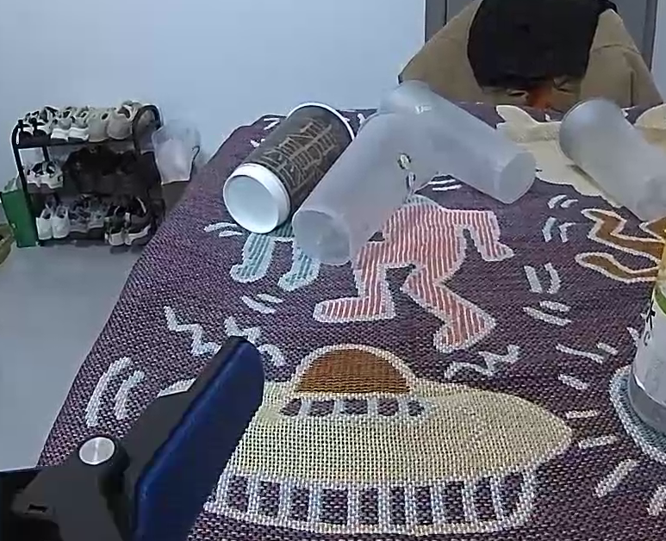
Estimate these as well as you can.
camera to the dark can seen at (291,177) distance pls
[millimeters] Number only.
463
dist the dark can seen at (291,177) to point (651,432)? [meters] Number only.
0.348
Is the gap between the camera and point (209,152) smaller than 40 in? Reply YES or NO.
NO
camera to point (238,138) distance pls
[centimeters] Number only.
63.8
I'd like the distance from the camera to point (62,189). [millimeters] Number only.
1942
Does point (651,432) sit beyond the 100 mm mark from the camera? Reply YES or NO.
YES
